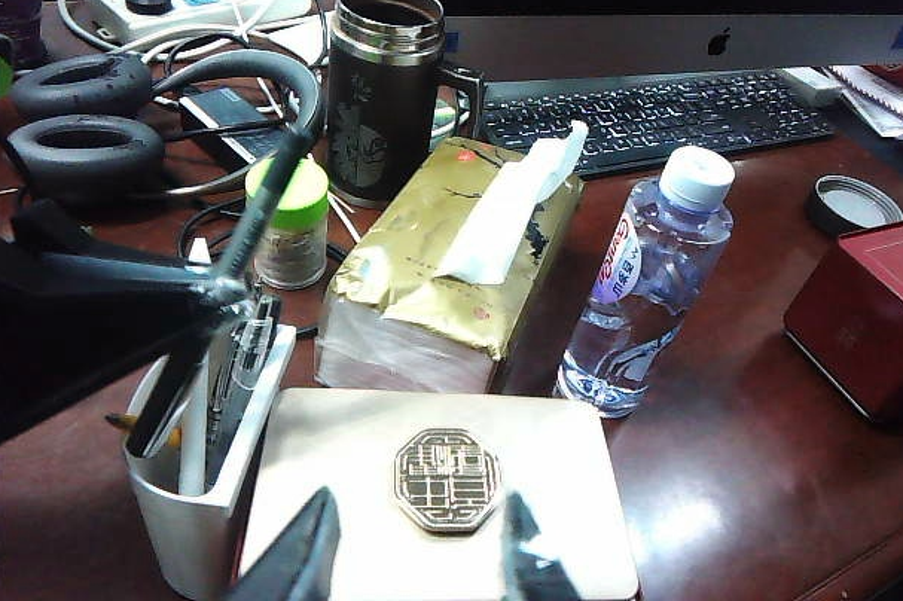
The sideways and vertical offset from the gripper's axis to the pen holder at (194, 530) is 10.5 cm to the left and 15.4 cm down.
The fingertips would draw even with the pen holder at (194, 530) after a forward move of 10.4 cm.
